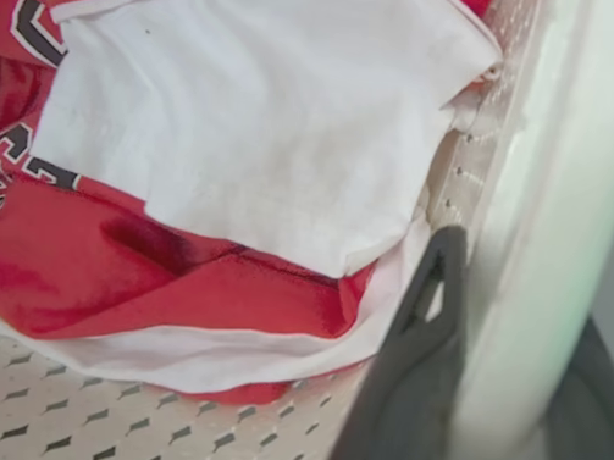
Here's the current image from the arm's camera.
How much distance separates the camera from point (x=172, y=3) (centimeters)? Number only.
22.9

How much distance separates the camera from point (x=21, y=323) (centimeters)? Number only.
24.6

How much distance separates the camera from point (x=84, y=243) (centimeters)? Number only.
23.6

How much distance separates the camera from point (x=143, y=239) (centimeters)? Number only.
23.9

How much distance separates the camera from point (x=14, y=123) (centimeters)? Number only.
24.9

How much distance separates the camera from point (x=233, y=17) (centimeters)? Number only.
22.3

